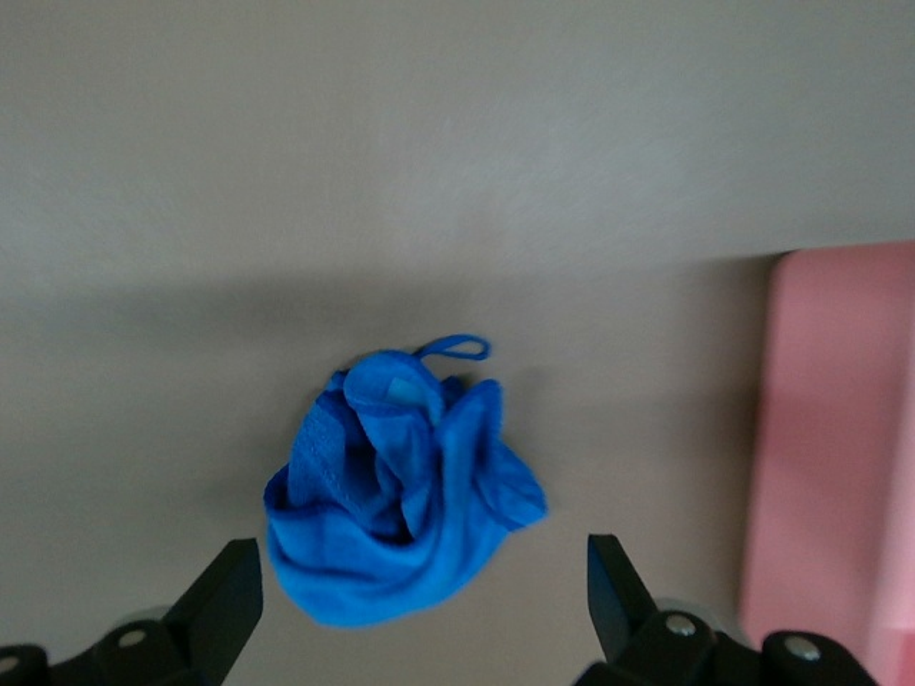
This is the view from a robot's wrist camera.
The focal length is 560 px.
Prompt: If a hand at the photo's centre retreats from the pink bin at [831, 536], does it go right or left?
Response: Left.

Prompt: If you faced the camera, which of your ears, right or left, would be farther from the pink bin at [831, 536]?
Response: Right.

